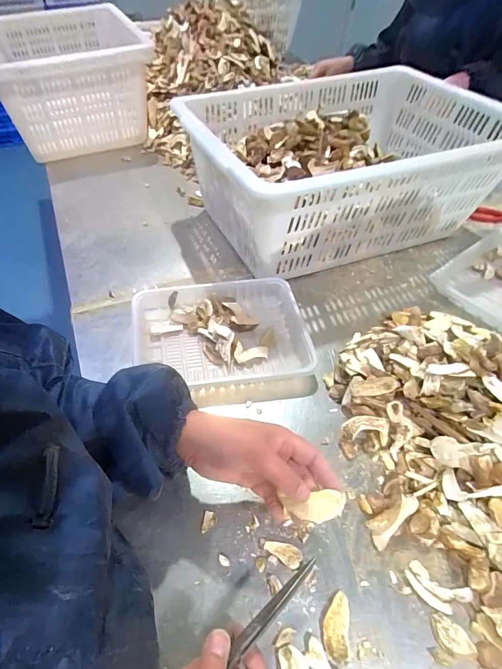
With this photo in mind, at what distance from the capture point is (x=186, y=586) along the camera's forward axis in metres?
0.309

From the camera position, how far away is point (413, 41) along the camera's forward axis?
114.2 centimetres

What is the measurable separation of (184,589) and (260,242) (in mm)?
486

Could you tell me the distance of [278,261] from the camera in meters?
0.619

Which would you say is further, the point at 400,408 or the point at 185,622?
the point at 400,408

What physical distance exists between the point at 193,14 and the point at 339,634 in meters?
1.425

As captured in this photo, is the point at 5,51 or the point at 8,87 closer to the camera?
the point at 8,87

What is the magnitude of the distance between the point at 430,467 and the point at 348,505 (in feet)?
0.359

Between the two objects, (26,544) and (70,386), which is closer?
(26,544)

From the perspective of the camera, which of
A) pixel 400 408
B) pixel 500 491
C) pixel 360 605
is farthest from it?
pixel 400 408

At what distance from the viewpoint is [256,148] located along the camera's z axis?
67.1 centimetres

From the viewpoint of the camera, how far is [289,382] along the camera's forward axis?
0.506 metres

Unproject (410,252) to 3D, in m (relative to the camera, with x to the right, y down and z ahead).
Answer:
(0.305, -0.144, 0.761)

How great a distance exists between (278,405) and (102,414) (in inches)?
9.91

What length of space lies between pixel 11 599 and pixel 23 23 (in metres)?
1.601

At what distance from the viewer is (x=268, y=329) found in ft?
1.844

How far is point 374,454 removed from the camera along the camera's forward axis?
439 millimetres

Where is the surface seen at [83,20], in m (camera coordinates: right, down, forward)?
(-0.516, -0.916, 1.168)

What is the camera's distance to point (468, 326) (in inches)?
22.99

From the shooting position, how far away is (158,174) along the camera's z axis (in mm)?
944

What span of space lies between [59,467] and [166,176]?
868 millimetres

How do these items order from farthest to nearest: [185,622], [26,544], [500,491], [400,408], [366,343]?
1. [366,343]
2. [400,408]
3. [500,491]
4. [185,622]
5. [26,544]

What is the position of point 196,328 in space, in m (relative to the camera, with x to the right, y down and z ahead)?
(-0.089, -0.003, 0.544)
